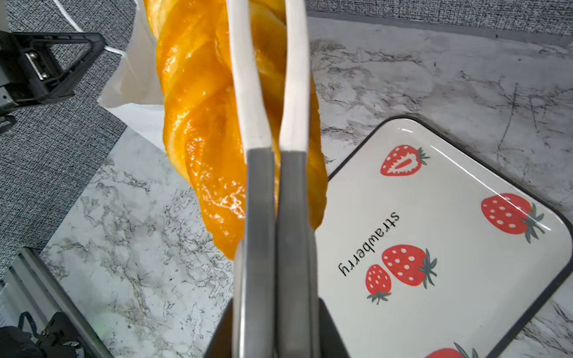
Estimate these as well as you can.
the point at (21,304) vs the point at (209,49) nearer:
The point at (209,49)
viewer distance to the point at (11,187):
23.8 inches
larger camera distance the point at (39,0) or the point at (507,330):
The point at (39,0)
